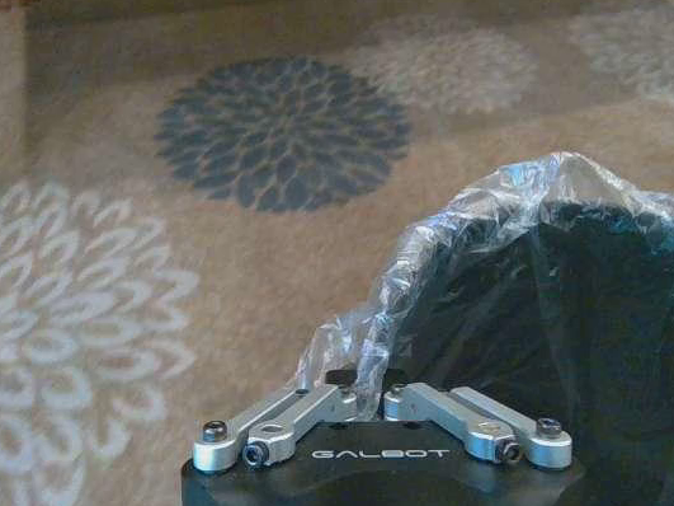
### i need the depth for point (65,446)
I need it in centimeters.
43.8 centimetres

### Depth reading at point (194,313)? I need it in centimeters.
53.4 centimetres

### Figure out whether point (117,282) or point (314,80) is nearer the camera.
point (117,282)

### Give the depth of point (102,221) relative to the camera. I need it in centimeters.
60.9 centimetres

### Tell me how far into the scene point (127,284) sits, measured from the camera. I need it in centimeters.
55.4 centimetres

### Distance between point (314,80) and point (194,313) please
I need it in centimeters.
47.1 centimetres

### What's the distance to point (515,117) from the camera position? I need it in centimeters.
79.4 centimetres

